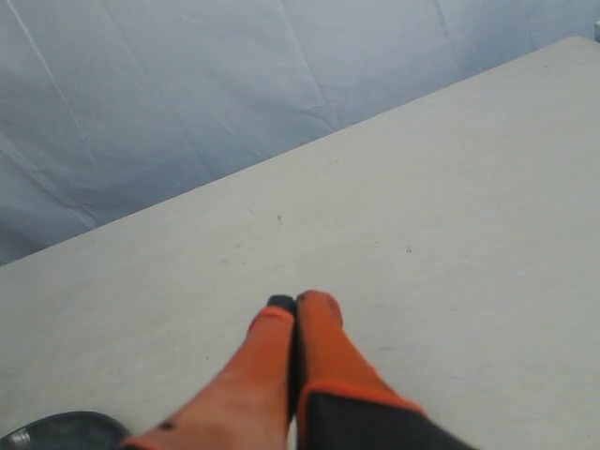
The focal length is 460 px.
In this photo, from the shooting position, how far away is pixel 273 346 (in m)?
0.088

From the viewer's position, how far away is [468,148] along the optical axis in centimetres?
50.6

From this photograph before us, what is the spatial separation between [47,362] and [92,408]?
0.120m

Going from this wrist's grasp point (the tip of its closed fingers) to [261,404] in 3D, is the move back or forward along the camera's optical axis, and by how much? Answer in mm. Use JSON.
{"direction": "back", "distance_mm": 51}

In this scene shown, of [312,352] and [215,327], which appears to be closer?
[312,352]

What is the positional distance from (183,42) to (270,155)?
0.237 m

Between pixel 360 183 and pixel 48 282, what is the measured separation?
454mm

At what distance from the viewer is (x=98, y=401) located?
1.343ft

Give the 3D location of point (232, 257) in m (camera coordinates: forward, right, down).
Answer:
(0.513, -0.073, 0.057)

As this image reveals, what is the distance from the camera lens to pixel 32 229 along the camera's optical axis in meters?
0.900

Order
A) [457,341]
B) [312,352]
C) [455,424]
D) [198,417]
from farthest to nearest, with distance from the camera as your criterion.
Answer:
[457,341] > [455,424] > [312,352] > [198,417]

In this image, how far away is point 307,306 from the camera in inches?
4.20

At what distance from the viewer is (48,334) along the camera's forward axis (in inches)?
21.05

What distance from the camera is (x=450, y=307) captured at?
34.3cm

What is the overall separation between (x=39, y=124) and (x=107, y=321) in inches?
17.55

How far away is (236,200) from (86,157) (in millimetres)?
366

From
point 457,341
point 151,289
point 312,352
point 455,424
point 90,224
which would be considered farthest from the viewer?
point 90,224

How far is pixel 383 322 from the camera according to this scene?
35.5cm

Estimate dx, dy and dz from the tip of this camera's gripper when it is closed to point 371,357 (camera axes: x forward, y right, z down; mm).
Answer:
(214, 53, 77)

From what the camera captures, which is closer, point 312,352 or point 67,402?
point 312,352

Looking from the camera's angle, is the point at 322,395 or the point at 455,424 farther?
the point at 455,424

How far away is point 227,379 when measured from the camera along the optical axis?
77 millimetres

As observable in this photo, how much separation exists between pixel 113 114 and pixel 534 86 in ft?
2.094

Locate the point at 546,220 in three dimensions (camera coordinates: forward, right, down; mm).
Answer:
(376, 200, 12)

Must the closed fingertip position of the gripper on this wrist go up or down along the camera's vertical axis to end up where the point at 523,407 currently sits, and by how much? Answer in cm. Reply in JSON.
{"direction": "down", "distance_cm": 8.3}

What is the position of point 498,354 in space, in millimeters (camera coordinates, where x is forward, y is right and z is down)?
(298, 128, 95)

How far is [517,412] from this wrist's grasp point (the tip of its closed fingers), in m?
0.210
